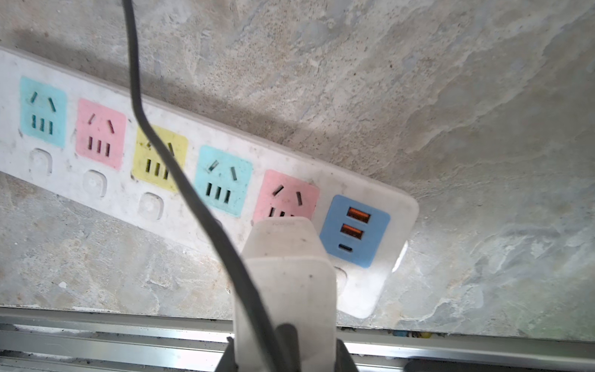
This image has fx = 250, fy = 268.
1. Work out how far pixel (175, 334) is from pixel (369, 70). In inches, please.
Around 9.6 inches
2. Pixel (107, 99) from pixel (327, 369), distance? In inches, please.
Around 7.1 inches
3. What distance is there between pixel (416, 79) and pixel (284, 163)? In inches, please.
Around 3.7 inches
4. Estimate the distance from the camera to pixel (107, 99). In inches, please.
Around 6.1 inches
